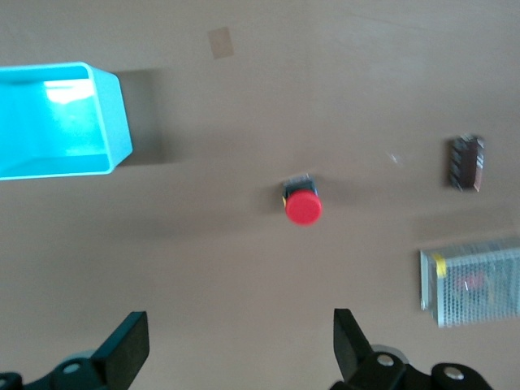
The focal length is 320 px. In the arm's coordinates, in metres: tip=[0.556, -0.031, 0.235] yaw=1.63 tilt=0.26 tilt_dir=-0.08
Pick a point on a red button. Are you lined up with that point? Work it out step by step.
Red button: pixel (303, 209)
Going straight down, the gripper lands at: (261, 181)
Error right in the image ≈ 0.047 m
Error up in the image ≈ -0.010 m
Image right, in the arm's axes = (cos(yaw), sin(yaw)) = (cos(1.63), sin(1.63)) = (-0.059, 0.998)
Image up, in the arm's axes = (-sin(yaw), cos(yaw)) = (-0.998, -0.059)
Move = error right · image right + error up · image up = 0.047 · (-0.059, 0.998) + (-0.010) · (-0.998, -0.059) = (0.007, 0.047) m
Target = tip + move = (0.556, -0.031) + (0.007, 0.047) = (0.563, 0.016) m
Length of the move = √(0.007² + 0.047²) = 0.048 m
Lined up (within 0.02 m)? 0.048 ≥ 0.02, so no
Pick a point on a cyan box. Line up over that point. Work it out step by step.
Cyan box: pixel (49, 165)
Going straight down, the gripper lands at: (261, 181)
Error right in the image ≈ -0.246 m
Error up in the image ≈ 0.031 m
Image right, in the arm's axes = (cos(yaw), sin(yaw)) = (cos(1.63), sin(1.63)) = (-0.059, 0.998)
Image up, in the arm's axes = (-sin(yaw), cos(yaw)) = (-0.998, -0.059)
Move = error right · image right + error up · image up = -0.246 · (-0.059, 0.998) + 0.031 · (-0.998, -0.059) = (-0.016, -0.247) m
Target = tip + move = (0.556, -0.031) + (-0.016, -0.247) = (0.540, -0.278) m
Length of the move = √((-0.016)² + (-0.247)²) = 0.248 m
Lined up before the move (within 0.02 m)? 0.248 ≥ 0.02, so no
